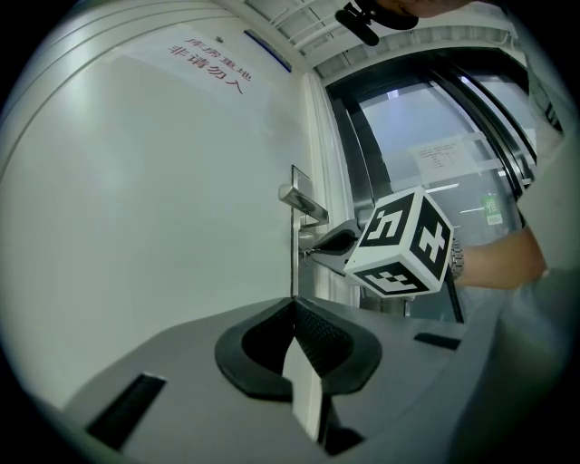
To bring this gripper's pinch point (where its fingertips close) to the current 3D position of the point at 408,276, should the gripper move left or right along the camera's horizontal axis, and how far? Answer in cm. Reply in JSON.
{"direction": "right", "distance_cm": 7.8}

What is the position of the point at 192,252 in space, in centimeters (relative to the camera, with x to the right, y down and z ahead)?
(-10.3, 2.3, 12.7)

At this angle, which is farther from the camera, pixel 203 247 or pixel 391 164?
pixel 391 164

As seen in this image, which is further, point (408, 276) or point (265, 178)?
point (265, 178)

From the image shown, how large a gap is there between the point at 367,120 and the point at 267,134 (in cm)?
87.6

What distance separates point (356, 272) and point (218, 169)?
0.199 meters

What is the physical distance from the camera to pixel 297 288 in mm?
237

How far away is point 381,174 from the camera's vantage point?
0.592 metres

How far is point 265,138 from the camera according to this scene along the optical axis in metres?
0.234

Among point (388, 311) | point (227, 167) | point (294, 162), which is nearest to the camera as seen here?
point (227, 167)

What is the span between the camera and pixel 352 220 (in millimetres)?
209

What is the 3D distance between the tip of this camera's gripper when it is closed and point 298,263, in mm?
140

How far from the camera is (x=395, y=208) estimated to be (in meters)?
0.099

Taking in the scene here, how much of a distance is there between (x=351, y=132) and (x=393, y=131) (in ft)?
0.841

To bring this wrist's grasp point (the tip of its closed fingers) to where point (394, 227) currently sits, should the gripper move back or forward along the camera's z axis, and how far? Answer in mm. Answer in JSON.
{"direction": "back", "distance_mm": 21}

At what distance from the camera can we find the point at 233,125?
0.594ft

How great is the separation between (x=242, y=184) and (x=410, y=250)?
203mm

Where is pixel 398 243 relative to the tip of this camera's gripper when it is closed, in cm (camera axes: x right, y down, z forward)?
(6.4, -4.5, -3.3)

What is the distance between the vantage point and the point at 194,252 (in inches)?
5.06

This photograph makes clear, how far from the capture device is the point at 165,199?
11.0 cm

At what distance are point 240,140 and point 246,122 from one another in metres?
0.051

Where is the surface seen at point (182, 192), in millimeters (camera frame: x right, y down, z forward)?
(-117, -42, 125)

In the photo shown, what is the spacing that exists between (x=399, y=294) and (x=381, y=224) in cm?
6.8

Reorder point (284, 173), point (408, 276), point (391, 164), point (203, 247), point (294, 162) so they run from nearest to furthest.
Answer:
1. point (408, 276)
2. point (203, 247)
3. point (284, 173)
4. point (294, 162)
5. point (391, 164)

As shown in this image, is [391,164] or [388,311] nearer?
[388,311]

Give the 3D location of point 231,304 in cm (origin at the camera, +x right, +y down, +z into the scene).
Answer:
(-7.1, 9.1, 14.9)

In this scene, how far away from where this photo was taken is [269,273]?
0.203 metres
